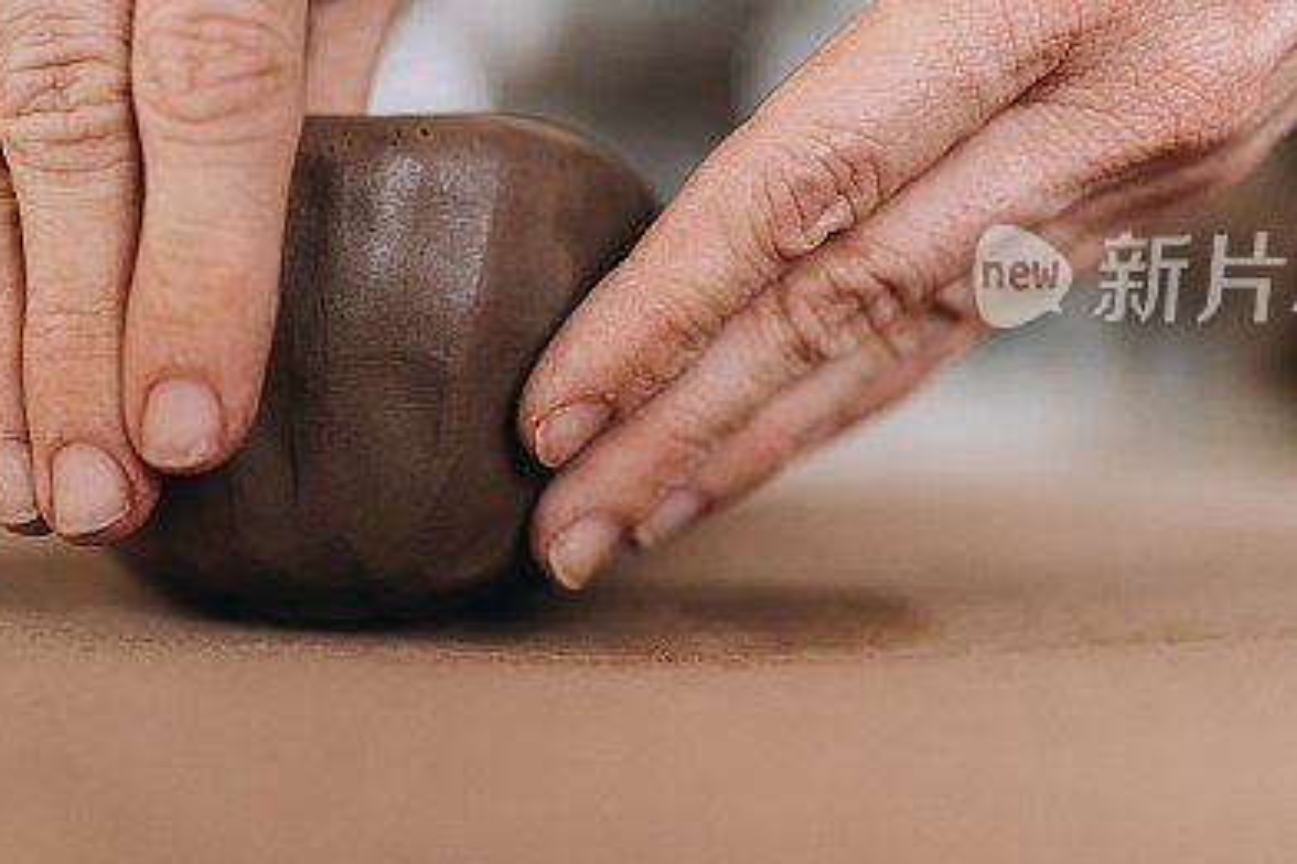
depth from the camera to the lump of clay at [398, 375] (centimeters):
24
